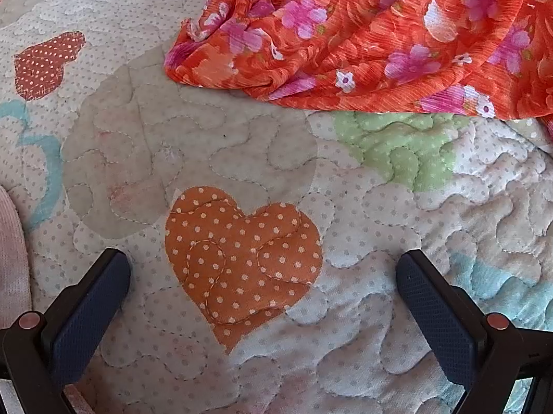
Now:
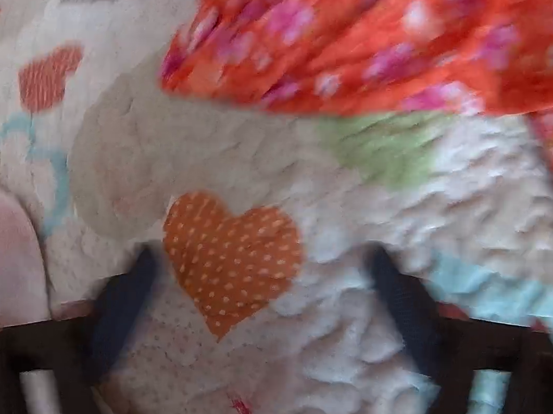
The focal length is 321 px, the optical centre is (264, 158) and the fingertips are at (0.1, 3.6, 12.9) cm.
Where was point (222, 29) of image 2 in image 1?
[233, 22]
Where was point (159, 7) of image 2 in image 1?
[166, 1]
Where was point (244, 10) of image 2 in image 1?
[256, 6]
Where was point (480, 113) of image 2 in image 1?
[496, 116]
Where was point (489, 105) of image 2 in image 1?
[504, 108]
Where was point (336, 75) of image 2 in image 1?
[352, 72]
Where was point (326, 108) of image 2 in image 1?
[343, 105]
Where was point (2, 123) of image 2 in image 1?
out of view
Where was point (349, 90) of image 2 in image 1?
[366, 88]
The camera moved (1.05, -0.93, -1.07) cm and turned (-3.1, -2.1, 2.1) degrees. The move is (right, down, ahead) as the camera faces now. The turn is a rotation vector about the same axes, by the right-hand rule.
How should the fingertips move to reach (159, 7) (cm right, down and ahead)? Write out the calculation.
In image 1: (166, 1)
Lens distortion: large, but it has little effect on this depth
Corrected for the turn = (166, 1) rotated by (3.1, 2.1, -2.1) degrees = (170, -16)
Parallax in y = -16 − 7 = -23 px
Pixels from centre = -16 − 158 = -174 px
Depth = (focal length × move down − pixels from centre × move ahead) ÷ parallax = (321 × (-0.93) − (-174) × (-1.07)) ÷ (-23) = (-298.53 − 186.18) ÷ (-23) = -484.71 ÷ (-23) = 21.1 cm
Right of the camera ≈ -7.8 cm
Down from the camera ≈ -11.3 cm
From the fingertips = (right, down, depth) − fingertips = (-7.8, -11.3, 21.1) − (0.1, 3.6, 12.9) = (-7.9, -14.9, 8.2) cm
Would the fingertips close on that exact spot? no
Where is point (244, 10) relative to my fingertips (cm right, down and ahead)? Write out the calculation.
In image 1: (256, 6)
Lens distortion: large, but it has little effect on this depth
Corrected for the turn = (256, 6) rotated by (3.1, 2.1, -2.1) degrees = (262, -16)
Parallax in y = -16 − 10 = -26 px
Pixels from centre = -16 − 158 = -174 px
Depth = (focal length × move down − pixels from centre × move ahead) ÷ parallax = (321 × (-0.93) − (-174) × (-1.07)) ÷ (-26) = (-298.53 − 186.18) ÷ (-26) = -484.71 ÷ (-26) = 18.6 cm
Right of the camera ≈ -1.2 cm
Down from the camera ≈ -9.3 cm
From the fingertips = (right, down, depth) − fingertips = (-1.2, -9.3, 18.6) − (0.1, 3.6, 12.9) = (-1.3, -12.9, 5.7) cm
Would the fingertips close on that exact spot? no
